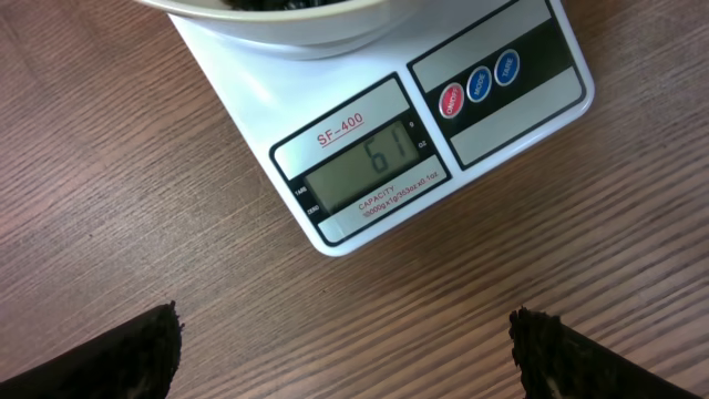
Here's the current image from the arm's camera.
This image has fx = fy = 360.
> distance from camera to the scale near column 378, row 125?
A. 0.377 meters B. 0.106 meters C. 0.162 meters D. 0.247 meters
C
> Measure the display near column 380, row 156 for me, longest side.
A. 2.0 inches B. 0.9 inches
A
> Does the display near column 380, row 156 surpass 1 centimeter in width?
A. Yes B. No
A
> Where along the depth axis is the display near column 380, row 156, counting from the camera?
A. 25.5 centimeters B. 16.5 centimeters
B
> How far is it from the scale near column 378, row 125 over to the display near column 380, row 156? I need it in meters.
0.014 meters.
